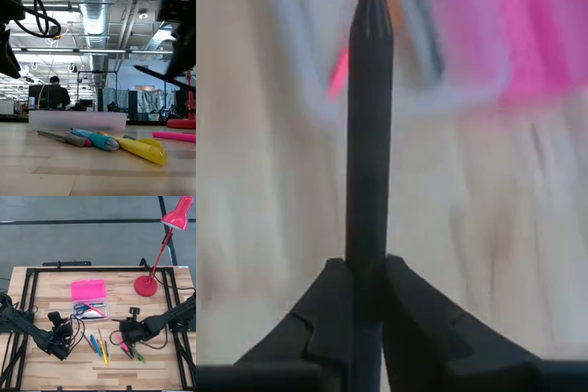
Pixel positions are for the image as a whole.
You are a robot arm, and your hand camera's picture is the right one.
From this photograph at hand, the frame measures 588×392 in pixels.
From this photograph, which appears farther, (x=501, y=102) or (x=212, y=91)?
(x=501, y=102)

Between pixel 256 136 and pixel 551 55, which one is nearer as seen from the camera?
pixel 256 136

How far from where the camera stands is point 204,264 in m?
0.183

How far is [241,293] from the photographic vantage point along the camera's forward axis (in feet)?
0.625

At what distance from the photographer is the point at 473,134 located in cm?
30.1

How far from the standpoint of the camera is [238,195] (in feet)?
0.650

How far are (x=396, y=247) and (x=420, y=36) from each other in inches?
5.06

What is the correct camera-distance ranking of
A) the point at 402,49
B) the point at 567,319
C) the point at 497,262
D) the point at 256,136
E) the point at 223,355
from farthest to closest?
the point at 567,319
the point at 497,262
the point at 402,49
the point at 256,136
the point at 223,355

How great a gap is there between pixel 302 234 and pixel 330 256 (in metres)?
0.019

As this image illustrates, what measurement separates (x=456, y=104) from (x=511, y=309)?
13.8 cm

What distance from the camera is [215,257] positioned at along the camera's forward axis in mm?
186

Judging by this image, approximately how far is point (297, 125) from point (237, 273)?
0.083m

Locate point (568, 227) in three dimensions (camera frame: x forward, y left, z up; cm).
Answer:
(34.3, -12.8, -2.3)

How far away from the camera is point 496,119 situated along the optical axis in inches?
12.50

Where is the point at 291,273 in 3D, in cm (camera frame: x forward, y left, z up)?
(20.7, 5.0, -3.8)

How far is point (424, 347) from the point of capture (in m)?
0.067

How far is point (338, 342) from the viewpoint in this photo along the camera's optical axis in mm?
64

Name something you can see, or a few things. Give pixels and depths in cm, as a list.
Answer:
- slim dark pen (366, 119): 9.2 cm
